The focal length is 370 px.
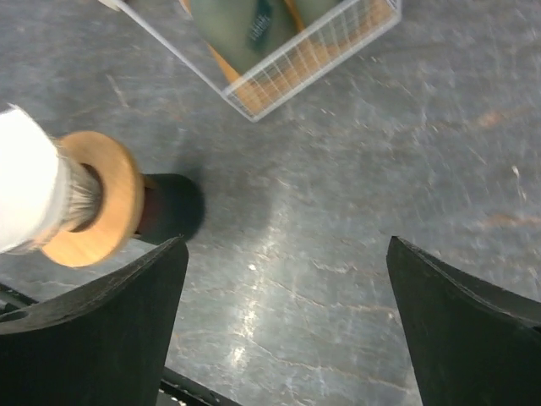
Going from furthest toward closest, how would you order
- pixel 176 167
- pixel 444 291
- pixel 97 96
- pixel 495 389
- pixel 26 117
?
1. pixel 97 96
2. pixel 176 167
3. pixel 26 117
4. pixel 444 291
5. pixel 495 389

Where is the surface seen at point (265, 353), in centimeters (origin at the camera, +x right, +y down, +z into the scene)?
(-0.6, 16.7, 40.5)

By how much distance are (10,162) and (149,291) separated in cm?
20.0

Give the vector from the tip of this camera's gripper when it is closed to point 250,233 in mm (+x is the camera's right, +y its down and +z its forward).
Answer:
(-29, 17, 276)

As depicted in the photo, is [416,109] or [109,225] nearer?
[109,225]

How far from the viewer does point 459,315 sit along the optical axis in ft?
0.279

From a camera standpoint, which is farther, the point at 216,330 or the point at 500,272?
the point at 216,330

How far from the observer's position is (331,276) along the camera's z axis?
388mm

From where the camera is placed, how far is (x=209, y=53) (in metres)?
0.469

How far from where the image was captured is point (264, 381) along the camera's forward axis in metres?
0.402

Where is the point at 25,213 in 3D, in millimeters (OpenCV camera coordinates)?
(-161, 7, 248)

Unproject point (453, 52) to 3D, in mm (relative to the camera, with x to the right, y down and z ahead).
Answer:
(190, -157, 366)

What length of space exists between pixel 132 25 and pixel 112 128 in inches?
5.78

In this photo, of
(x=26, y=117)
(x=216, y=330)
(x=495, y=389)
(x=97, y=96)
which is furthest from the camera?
(x=97, y=96)

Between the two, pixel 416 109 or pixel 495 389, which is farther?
pixel 416 109

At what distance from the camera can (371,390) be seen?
0.362 meters

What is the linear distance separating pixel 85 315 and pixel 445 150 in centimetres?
36.3

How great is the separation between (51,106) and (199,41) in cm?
25.2

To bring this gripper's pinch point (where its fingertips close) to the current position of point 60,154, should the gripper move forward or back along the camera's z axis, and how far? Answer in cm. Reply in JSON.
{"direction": "forward", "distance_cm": 10.3}

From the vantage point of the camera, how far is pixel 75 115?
0.536 meters

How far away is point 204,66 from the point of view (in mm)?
469

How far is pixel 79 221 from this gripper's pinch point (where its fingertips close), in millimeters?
225

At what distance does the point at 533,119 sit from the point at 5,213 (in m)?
0.447

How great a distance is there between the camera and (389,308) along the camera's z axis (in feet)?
1.195

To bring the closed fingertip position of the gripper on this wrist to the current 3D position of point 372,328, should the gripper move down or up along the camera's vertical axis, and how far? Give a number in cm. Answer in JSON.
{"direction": "down", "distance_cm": 11.1}

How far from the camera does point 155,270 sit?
0.387ft

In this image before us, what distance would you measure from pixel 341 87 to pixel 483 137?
0.515 ft
